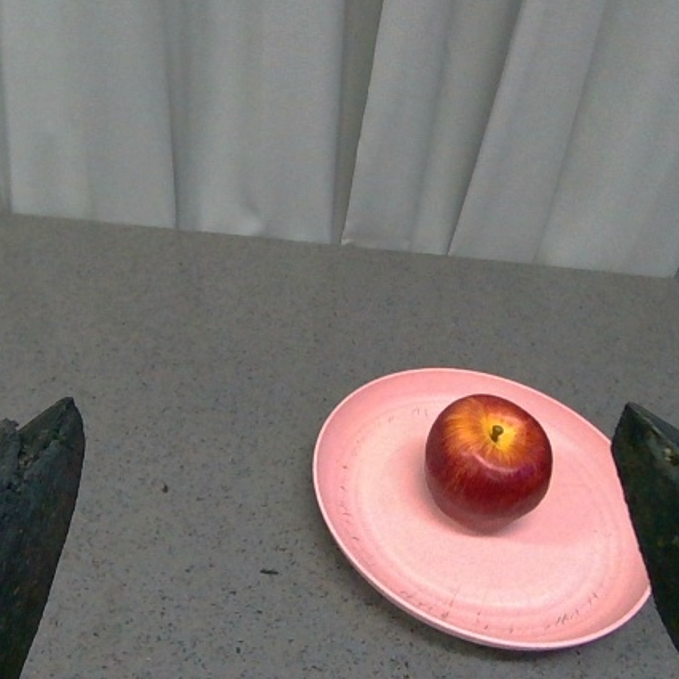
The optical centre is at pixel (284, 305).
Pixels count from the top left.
Operator: Give me the position of the apple, taking the gripper's closed fingertip point as the reference, in cm along the camera axes (x forward, y left, z up).
Robot: (27.9, -11.2, -7.5)
